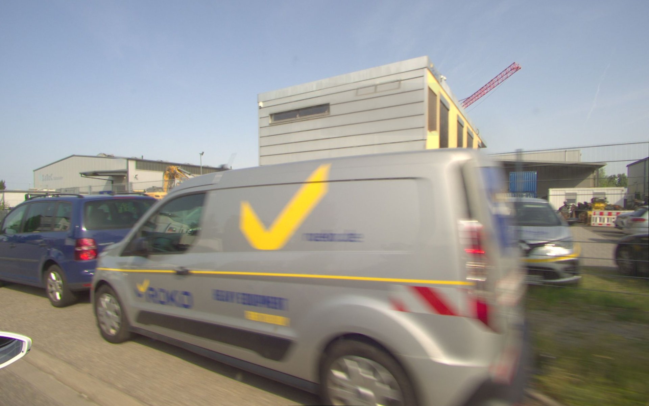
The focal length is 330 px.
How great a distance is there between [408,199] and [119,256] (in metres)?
3.25

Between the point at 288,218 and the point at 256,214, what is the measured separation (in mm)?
322

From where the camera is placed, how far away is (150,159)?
167 ft

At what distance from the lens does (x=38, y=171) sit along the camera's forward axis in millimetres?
64716

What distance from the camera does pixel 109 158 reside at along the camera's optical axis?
50982 millimetres

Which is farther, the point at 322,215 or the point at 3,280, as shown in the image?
the point at 3,280

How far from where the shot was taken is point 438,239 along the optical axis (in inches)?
71.3

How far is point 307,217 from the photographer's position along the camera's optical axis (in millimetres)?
2281

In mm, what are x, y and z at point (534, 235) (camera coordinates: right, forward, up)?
(3323, 5253, -405)

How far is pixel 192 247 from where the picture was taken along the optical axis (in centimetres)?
289

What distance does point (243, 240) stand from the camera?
8.32 feet

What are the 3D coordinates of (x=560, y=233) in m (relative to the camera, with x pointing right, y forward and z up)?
(3.28, 4.61, -0.33)

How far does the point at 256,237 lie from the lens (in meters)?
2.48

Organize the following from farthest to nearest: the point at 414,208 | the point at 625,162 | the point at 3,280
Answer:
the point at 3,280
the point at 625,162
the point at 414,208

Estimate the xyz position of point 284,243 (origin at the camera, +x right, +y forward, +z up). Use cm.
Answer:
(-29, 233, -23)

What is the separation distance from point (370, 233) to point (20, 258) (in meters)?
6.35

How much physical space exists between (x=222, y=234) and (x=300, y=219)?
29.9 inches

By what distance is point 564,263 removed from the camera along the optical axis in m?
4.93

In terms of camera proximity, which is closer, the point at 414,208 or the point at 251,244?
the point at 414,208

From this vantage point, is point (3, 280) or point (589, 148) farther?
point (3, 280)

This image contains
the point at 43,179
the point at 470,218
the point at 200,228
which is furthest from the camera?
the point at 43,179

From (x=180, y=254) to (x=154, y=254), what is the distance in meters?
0.43

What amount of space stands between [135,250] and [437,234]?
264 centimetres
